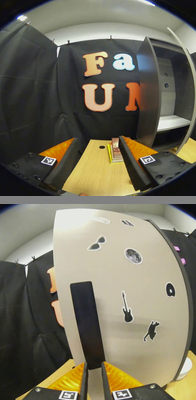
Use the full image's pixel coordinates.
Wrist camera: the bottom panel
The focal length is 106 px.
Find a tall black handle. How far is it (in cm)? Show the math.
Location: (88, 322)
Edges: (77, 327), (99, 323)
Apparent size = √((99 - 77)² + (327 - 323)²) = 22 px
Real size ≈ 2.6 cm
Distance = focal length · real size / apparent size = 106 · 2.6 / 22 = 12.5 cm
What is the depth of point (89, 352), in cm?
13.3
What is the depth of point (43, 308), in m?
0.51
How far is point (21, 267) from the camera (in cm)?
48.4
